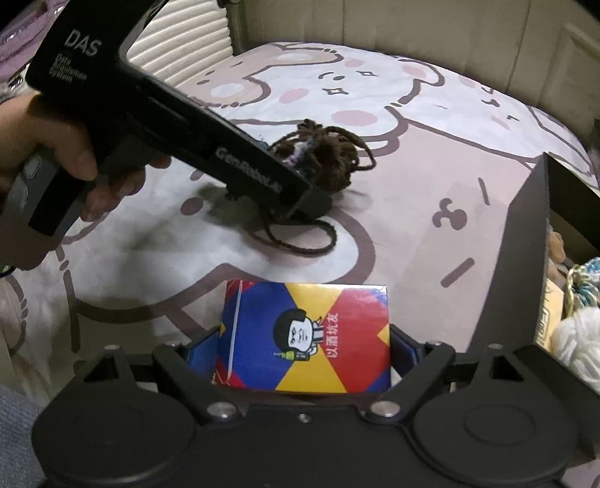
How far away from the viewer does the spot at <254, 347> sit in inches? Digits only.
Answer: 4.8
Do you think the spot at <427, 273> or the spot at <187, 35> is closer to the camera?
Answer: spot at <427, 273>
which one is more distant the spot at <142, 230> or the spot at <424, 280>
Answer: spot at <142, 230>
I want to know how far the spot at <82, 351> is from the camera. Measure in inches. Digits only.
Answer: 6.0
If I'm looking through this camera, how far away is the spot at <223, 243> in inches? Digits only.
Answer: 7.7
